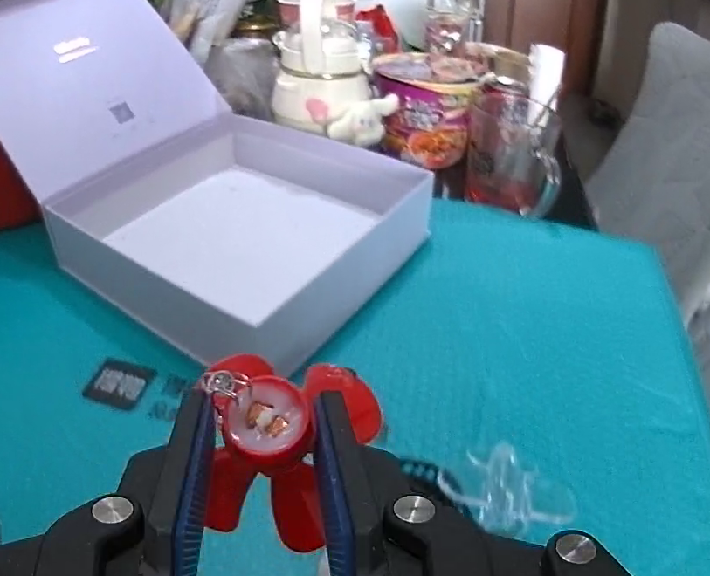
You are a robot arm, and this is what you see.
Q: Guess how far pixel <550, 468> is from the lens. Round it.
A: 28 centimetres
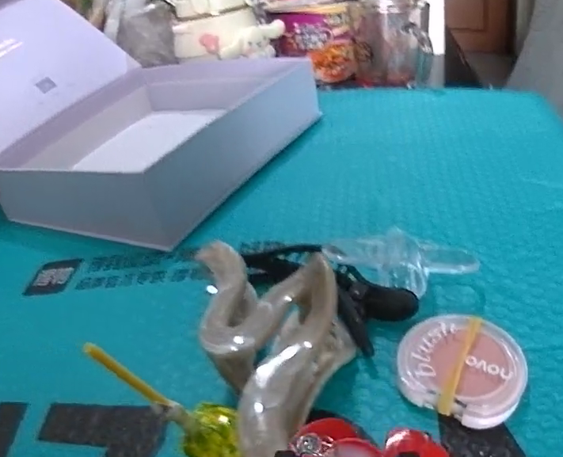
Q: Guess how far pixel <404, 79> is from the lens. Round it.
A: 47 centimetres
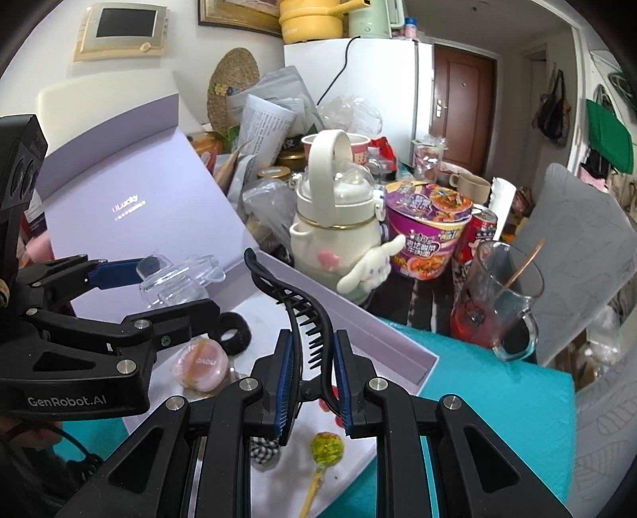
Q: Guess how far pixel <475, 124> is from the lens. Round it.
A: 237 centimetres
